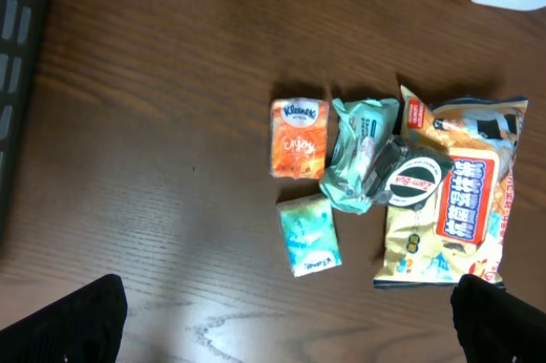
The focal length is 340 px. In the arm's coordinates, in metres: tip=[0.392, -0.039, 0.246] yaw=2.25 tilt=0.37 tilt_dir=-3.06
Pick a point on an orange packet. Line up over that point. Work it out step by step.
Orange packet: pixel (298, 112)
Spot straight below the gripper: (230, 169)
Error right in the picture ≈ 0.060 m
Error up in the picture ≈ 0.055 m
Picture right, in the arm's axes = (cos(yaw), sin(yaw)) = (cos(2.25), sin(2.25)) = (-0.628, 0.778)
Picture up, in the arm's axes = (-sin(yaw), cos(yaw)) = (-0.778, -0.628)
Move = error right × picture right + error up × picture up = 0.060 × (-0.628, 0.778) + 0.055 × (-0.778, -0.628) = (-0.080, 0.012) m
Goal = tip + move = (0.392, -0.039) + (-0.080, 0.012) = (0.312, -0.027) m
Length of the move = √((-0.080)² + 0.012²) = 0.081 m
Lined up already (within 0.02 m)? 0.081 ≥ 0.02, so no
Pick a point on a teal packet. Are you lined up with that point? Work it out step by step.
Teal packet: pixel (369, 115)
Spot straight below the gripper: (230, 169)
Error right in the picture ≈ 0.129 m
Error up in the picture ≈ 0.054 m
Picture right, in the arm's axes = (cos(yaw), sin(yaw)) = (cos(2.25), sin(2.25)) = (-0.628, 0.778)
Picture up, in the arm's axes = (-sin(yaw), cos(yaw)) = (-0.778, -0.628)
Move = error right × picture right + error up × picture up = 0.129 × (-0.628, 0.778) + 0.054 × (-0.778, -0.628) = (-0.123, 0.066) m
Goal = tip + move = (0.392, -0.039) + (-0.123, 0.066) = (0.269, 0.027) m
Length of the move = √((-0.123)² + 0.066²) = 0.140 m
Lined up (within 0.02 m)? 0.140 ≥ 0.02, so no
